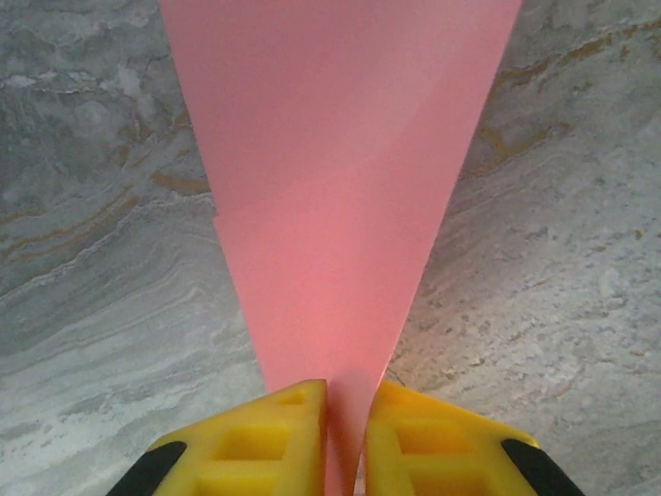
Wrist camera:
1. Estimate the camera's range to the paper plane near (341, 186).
roughly 10.2cm
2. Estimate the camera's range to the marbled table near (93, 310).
roughly 10.9cm
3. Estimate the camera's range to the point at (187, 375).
roughly 10.6cm
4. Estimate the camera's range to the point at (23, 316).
roughly 11.1cm
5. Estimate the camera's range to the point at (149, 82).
roughly 10.8cm
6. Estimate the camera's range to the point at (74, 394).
roughly 10.9cm
